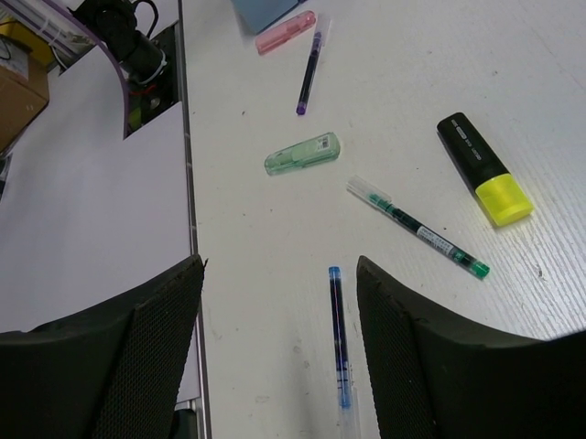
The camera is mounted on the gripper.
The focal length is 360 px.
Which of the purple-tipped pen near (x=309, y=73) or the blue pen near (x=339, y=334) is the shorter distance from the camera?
blue pen

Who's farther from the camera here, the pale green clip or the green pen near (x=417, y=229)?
pale green clip

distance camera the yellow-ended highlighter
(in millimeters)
272

